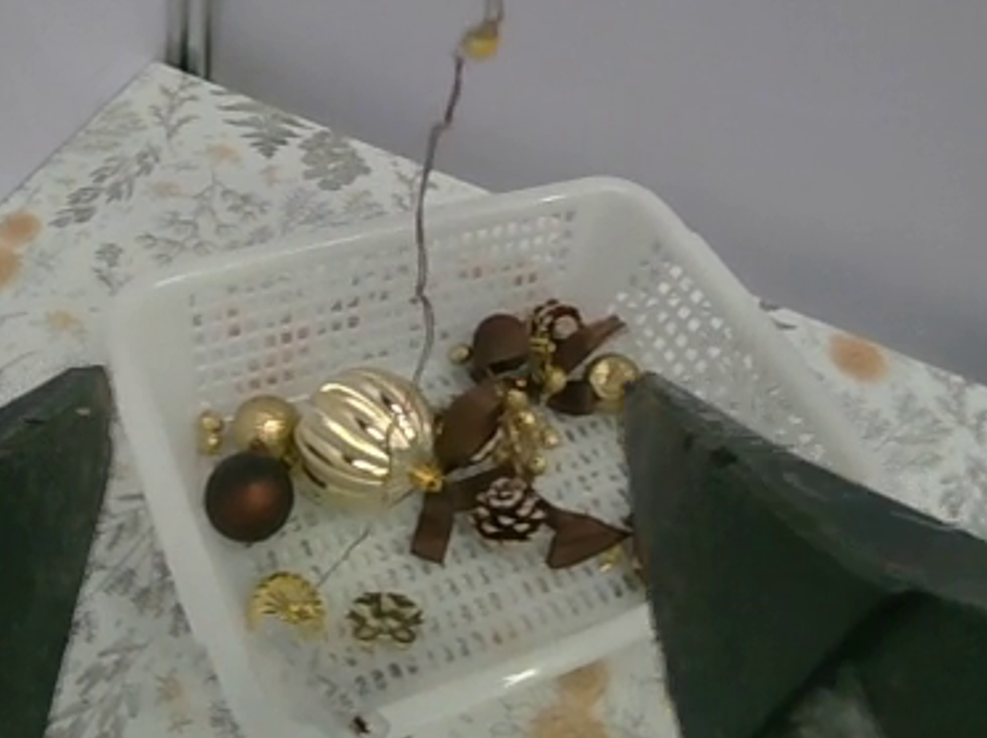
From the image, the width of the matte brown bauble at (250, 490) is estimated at 0.045 m.
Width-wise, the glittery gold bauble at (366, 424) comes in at 0.073 m.
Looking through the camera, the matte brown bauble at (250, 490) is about 0.532 m away.
